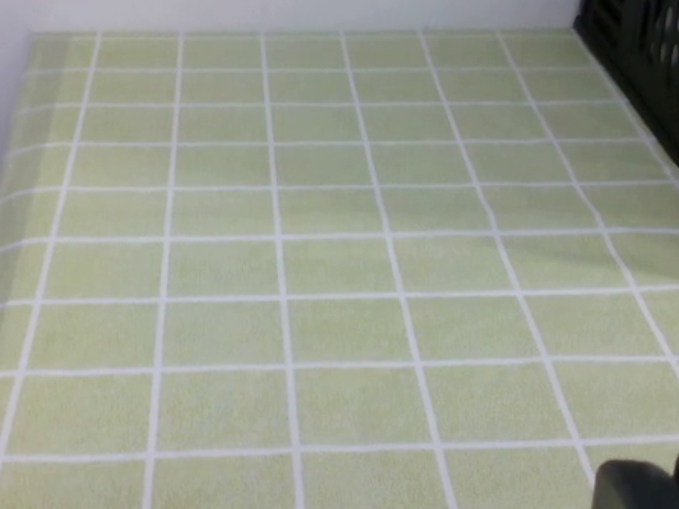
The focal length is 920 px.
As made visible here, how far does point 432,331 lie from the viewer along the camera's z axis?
366 mm

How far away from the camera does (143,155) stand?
46.5 centimetres

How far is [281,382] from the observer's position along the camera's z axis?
0.34 meters

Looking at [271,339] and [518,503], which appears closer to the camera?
[518,503]

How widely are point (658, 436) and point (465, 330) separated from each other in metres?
0.08

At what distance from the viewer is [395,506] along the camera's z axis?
295mm

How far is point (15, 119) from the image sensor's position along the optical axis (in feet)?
1.62

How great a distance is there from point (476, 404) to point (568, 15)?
0.36m

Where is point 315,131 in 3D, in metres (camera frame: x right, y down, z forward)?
(-0.013, -0.065, 0.492)

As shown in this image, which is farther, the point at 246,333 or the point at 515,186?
the point at 515,186

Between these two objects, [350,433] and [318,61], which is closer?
[350,433]

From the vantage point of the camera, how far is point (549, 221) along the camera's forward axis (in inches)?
17.09

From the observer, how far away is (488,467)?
1.022 ft

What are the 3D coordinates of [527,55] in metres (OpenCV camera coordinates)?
(0.115, -0.122, 0.577)

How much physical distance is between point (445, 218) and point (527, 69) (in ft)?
0.56

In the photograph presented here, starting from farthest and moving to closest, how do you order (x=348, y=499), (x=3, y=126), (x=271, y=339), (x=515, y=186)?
1. (x=3, y=126)
2. (x=515, y=186)
3. (x=271, y=339)
4. (x=348, y=499)

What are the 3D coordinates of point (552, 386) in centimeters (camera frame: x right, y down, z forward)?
(7.9, 4.9, 34.5)

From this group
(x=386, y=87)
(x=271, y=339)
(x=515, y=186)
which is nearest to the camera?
(x=271, y=339)

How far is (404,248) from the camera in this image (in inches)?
16.17

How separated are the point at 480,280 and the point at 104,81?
0.26 metres

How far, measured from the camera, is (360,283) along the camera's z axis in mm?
389

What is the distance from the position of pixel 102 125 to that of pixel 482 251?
21.3 cm

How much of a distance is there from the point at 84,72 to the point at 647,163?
314 mm
